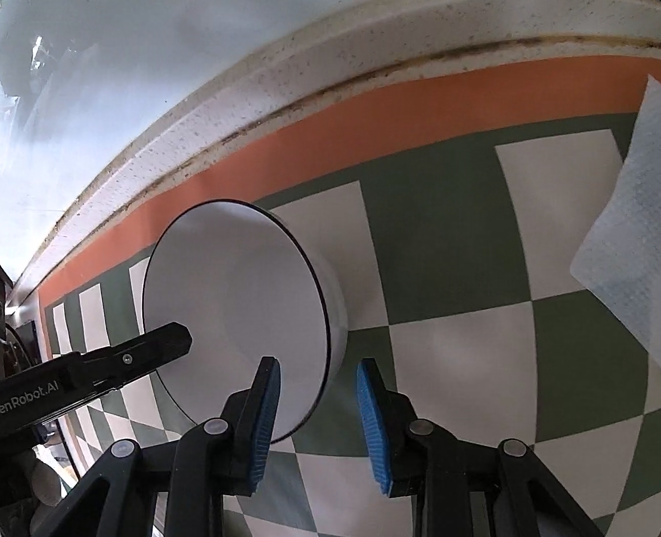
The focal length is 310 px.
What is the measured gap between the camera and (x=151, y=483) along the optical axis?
0.058 metres

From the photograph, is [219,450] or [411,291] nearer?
[219,450]

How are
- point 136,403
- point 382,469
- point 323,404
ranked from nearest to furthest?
point 382,469 < point 323,404 < point 136,403

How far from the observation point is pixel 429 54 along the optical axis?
14.2 cm

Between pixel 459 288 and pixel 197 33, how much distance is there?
17.6cm

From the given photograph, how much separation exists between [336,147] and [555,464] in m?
0.219

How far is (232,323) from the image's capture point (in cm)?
16.9

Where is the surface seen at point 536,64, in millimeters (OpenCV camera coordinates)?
(113, -114, 119)

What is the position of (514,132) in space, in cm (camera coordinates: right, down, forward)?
(9.3, -7.0, 12.9)

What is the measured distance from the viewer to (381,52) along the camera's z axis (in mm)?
139

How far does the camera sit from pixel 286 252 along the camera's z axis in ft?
0.514

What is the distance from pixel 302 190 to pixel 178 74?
0.100 metres

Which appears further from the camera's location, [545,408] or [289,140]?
[289,140]

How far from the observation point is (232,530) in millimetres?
214

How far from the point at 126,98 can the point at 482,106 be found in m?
0.194

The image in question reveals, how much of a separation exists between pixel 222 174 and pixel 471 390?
200 millimetres

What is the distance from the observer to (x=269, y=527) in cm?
19.6

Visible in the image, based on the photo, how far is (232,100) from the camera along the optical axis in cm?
15.9

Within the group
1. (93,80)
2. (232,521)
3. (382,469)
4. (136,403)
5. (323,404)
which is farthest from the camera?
(136,403)

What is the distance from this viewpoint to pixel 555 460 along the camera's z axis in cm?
11.7

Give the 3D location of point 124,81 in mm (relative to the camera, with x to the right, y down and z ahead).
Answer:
(-107, -102, 119)

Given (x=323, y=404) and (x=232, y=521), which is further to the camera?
(x=232, y=521)

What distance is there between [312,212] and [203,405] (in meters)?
0.120
